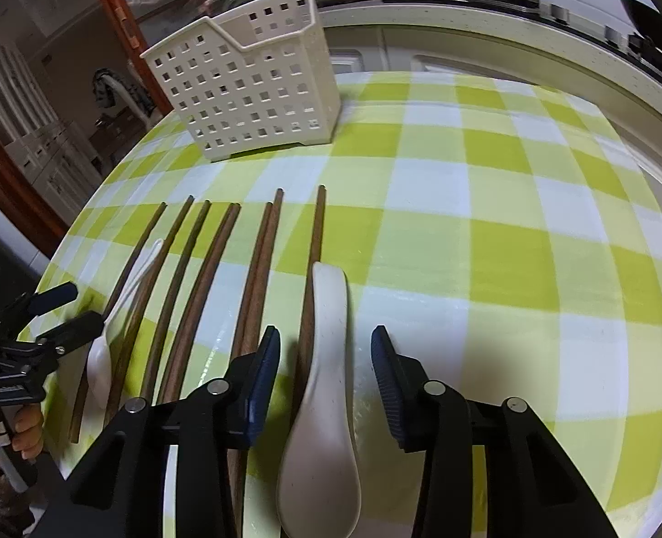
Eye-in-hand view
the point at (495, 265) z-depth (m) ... 0.139
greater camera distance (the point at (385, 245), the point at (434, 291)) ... point at (385, 245)
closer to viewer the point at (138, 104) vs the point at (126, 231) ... point at (126, 231)
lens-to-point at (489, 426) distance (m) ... 0.065
